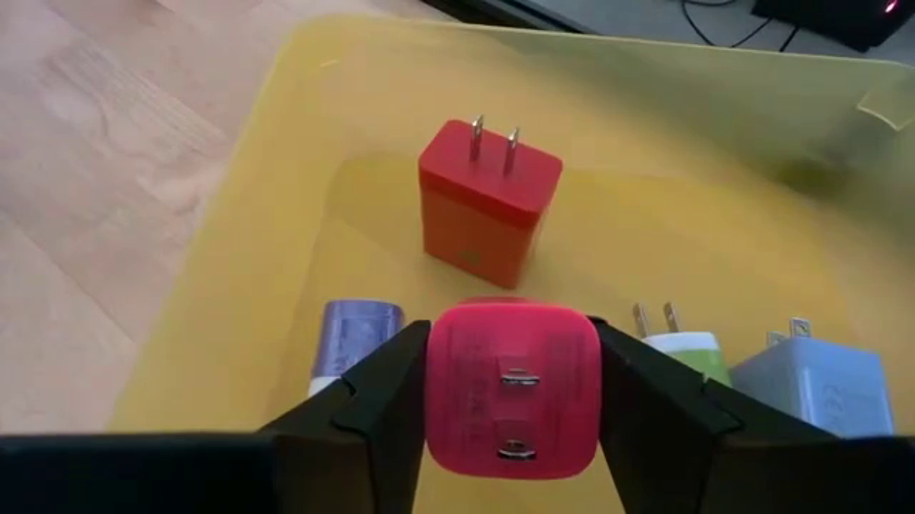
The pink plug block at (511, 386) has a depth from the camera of 8.6cm.
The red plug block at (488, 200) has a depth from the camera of 15.3cm.
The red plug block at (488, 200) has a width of 4.4cm.
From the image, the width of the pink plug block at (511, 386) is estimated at 3.3cm.
